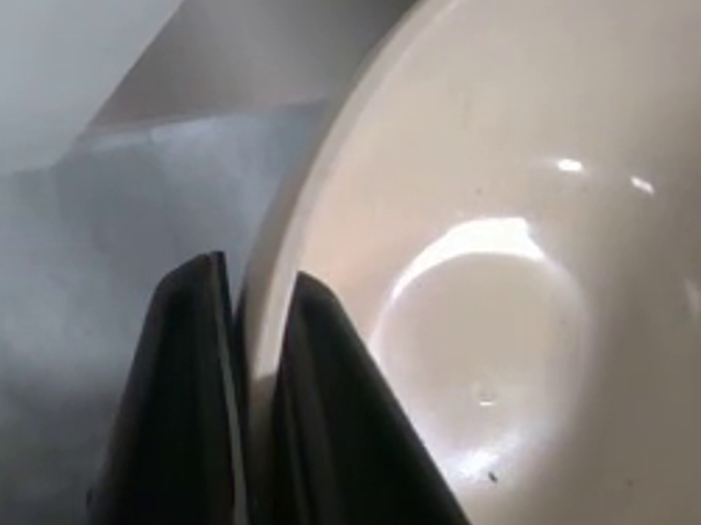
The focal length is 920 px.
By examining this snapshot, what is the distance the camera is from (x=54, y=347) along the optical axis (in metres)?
0.764

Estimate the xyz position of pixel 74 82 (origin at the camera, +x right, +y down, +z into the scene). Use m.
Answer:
(-0.157, -0.103, 0.509)

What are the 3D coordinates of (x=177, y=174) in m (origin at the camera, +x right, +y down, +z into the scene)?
(-0.164, -0.083, 0.851)

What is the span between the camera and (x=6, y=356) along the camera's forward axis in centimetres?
74.0

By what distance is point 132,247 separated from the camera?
0.817m

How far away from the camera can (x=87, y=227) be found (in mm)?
795

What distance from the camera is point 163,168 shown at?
84.5 cm

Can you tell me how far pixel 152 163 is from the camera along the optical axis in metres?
0.840

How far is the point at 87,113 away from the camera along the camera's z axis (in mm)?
589

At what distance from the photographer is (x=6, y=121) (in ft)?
1.778

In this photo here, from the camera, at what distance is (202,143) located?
0.872 meters
